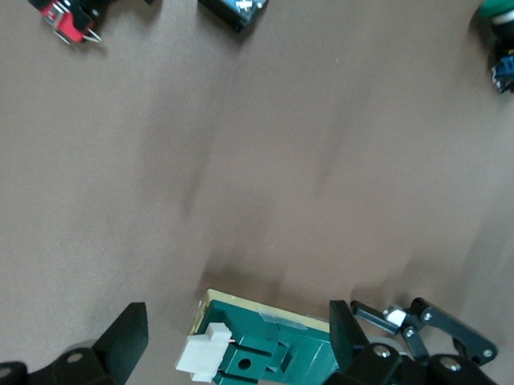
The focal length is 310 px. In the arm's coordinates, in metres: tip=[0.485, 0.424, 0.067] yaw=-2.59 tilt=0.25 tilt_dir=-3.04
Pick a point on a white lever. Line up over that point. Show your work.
White lever: pixel (205, 353)
Where the gripper would land: (222, 253)
Offset right in the picture ≈ -0.018 m
Offset up in the picture ≈ -0.043 m
Picture right, in the arm's axes = (cos(yaw), sin(yaw)) = (cos(-2.59), sin(-2.59)) = (-0.852, -0.524)
Picture up, in the arm's axes = (-sin(yaw), cos(yaw)) = (0.524, -0.852)
Move = offset right × picture right + offset up × picture up = -0.018 × (-0.852, -0.524) + (-0.043) × (0.524, -0.852) = (-0.007, 0.046) m
Target = tip + move = (0.485, 0.424) + (-0.007, 0.046) = (0.478, 0.470) m
Length of the move = √((-0.007)² + 0.046²) = 0.047 m
Lined up before moving (within 0.02 m)? 0.047 ≥ 0.02, so no
